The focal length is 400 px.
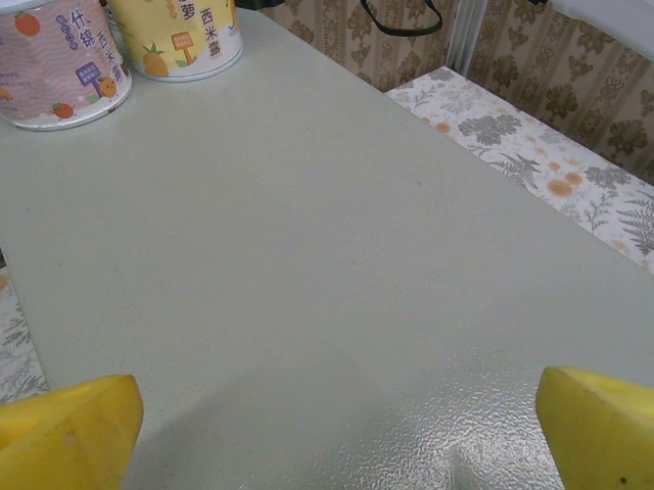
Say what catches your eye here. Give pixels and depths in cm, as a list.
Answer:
- pink can (61, 61): 19.8 cm

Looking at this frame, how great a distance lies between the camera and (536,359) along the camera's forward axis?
0.460 ft

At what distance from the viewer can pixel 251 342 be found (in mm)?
145

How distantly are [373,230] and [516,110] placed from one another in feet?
2.560

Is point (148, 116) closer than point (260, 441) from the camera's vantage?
No

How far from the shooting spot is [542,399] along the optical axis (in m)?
0.093

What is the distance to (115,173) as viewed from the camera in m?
0.199

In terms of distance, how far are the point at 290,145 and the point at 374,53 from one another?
2.195ft

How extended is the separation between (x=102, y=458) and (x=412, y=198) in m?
0.152

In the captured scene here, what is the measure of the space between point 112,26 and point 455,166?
0.267 meters

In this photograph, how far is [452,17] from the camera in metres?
0.848

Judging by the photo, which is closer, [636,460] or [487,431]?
[636,460]

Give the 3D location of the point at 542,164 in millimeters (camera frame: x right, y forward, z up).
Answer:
(382, 714, 146)

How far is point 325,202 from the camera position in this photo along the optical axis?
0.611ft

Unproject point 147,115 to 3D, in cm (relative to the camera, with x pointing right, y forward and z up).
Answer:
(-10.5, 22.7, 7.5)

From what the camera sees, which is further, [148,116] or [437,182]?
[148,116]

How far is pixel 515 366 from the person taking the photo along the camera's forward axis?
0.139 meters

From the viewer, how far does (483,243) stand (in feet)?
0.561
